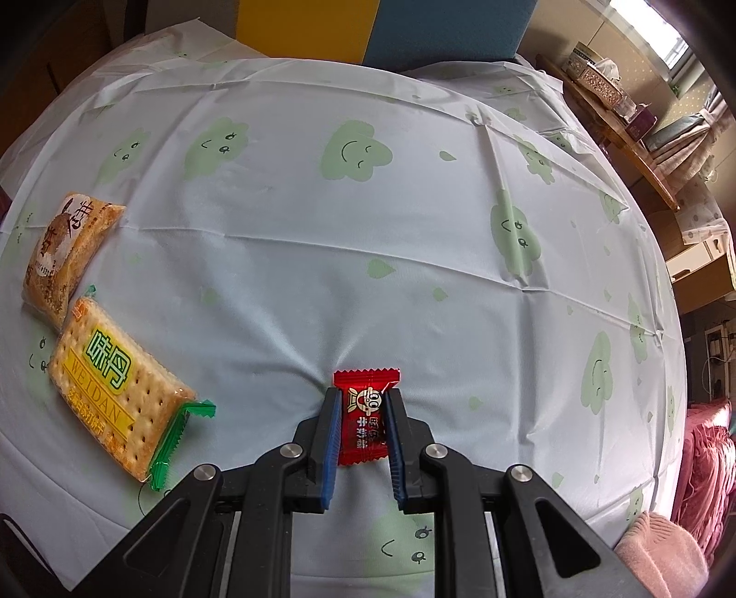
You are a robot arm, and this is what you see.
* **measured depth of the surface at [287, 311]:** 12.9 cm.
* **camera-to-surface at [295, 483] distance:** 6.5 cm.
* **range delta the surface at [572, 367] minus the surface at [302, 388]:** 2.8 cm.
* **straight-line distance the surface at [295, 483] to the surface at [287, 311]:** 8.2 cm.
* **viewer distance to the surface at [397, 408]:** 9.8 cm.
